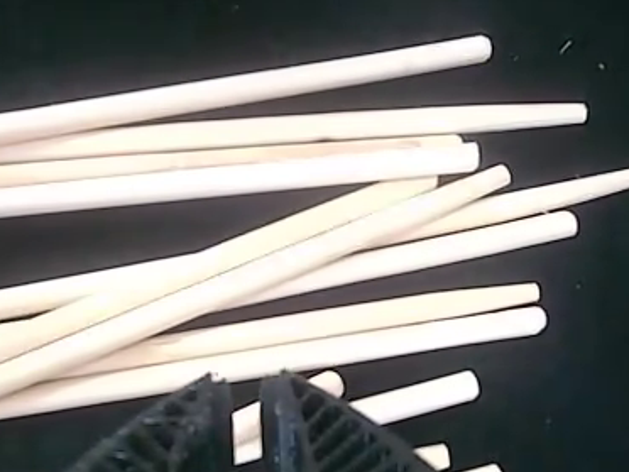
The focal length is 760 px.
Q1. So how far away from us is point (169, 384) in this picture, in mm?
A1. about 152 mm

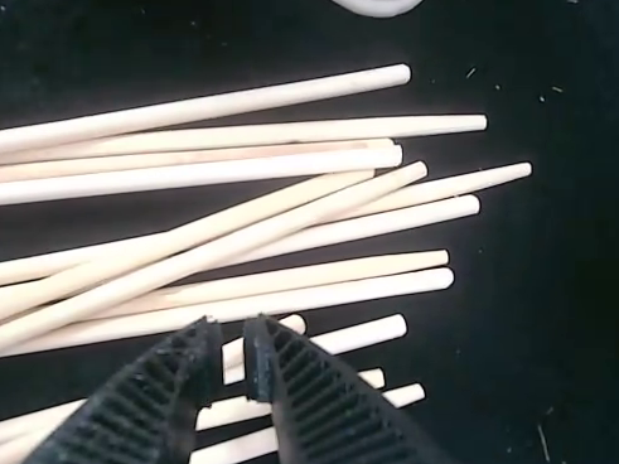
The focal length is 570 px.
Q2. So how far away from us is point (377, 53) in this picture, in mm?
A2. about 176 mm

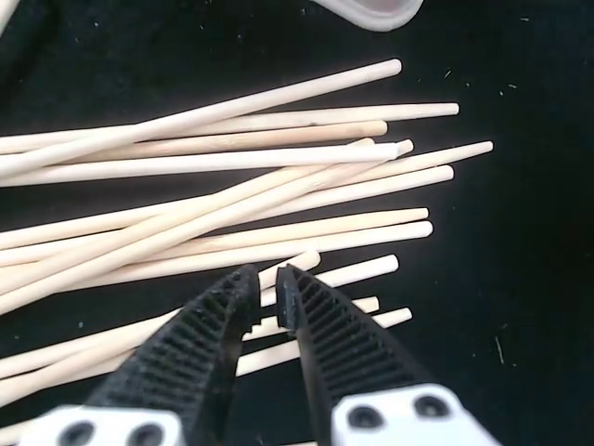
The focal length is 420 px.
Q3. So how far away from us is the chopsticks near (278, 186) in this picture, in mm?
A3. about 158 mm

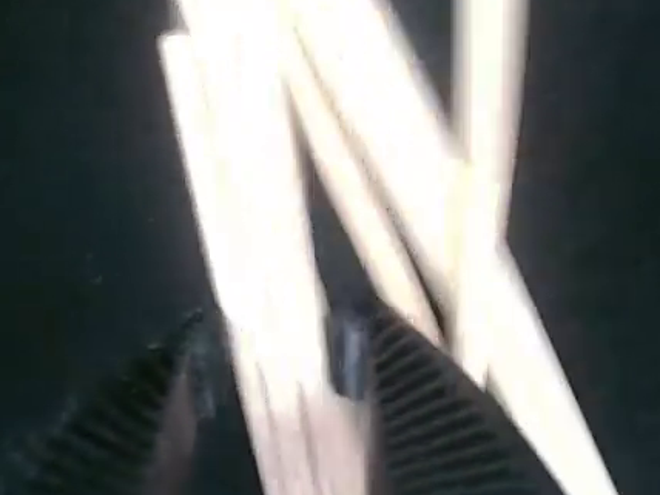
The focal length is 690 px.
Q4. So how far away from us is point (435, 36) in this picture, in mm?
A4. about 103 mm

